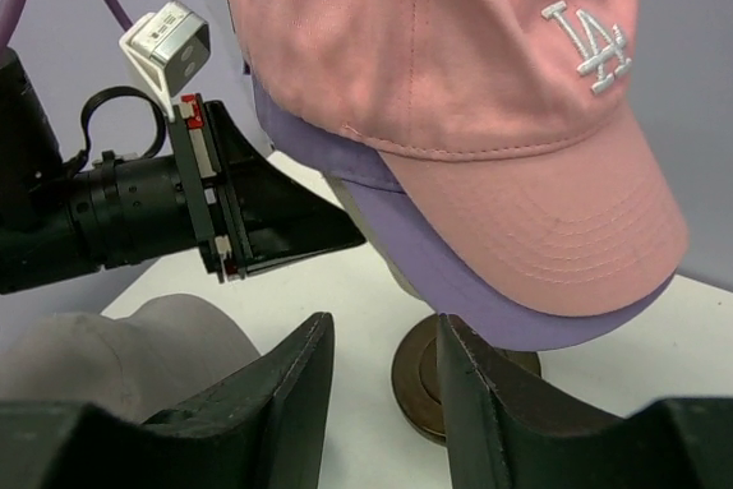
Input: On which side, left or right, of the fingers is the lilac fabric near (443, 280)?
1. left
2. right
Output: 2. right
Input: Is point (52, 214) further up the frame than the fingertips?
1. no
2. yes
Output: 2. yes
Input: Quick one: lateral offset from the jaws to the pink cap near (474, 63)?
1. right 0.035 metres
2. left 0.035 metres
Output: 1. right 0.035 metres
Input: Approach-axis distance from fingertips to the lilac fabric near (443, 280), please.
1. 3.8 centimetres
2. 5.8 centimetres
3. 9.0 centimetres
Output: 2. 5.8 centimetres
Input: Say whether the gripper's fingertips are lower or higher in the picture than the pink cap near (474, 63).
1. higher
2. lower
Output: 2. lower
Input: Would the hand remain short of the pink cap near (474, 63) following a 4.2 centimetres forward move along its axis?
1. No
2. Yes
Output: 2. Yes
